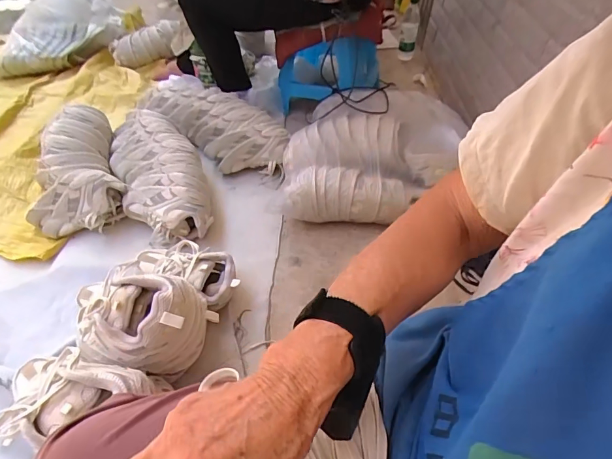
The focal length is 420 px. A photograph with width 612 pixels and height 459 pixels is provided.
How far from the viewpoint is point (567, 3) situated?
865 millimetres

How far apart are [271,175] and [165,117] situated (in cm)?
35.5

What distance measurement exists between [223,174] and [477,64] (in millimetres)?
819

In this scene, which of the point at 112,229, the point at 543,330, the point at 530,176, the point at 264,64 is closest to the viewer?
the point at 543,330

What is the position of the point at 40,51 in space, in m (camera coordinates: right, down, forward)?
(-1.099, -0.736, 1.726)

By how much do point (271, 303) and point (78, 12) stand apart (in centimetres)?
149.1

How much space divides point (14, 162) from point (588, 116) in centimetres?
141.3

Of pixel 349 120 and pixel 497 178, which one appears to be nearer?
pixel 497 178

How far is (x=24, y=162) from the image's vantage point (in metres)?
1.224

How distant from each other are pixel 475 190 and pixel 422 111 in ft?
3.186

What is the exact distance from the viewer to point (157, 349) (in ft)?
1.844

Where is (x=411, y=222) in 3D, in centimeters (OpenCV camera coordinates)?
(8.2, -0.6, 32.4)

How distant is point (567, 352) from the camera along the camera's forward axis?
0.199 meters

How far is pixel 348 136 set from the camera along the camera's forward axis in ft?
3.630

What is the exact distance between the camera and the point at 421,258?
0.301 m

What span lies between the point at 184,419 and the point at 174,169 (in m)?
0.865

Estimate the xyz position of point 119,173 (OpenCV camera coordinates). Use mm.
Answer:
(-513, -154, 1143)

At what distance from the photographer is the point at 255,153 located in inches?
45.99

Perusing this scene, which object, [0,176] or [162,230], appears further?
[0,176]

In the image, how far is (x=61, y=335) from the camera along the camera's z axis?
0.847 metres

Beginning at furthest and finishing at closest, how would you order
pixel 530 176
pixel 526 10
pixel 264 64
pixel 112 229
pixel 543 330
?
pixel 264 64, pixel 112 229, pixel 526 10, pixel 530 176, pixel 543 330

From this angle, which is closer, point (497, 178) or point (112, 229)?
point (497, 178)

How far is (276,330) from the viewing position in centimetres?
86.8
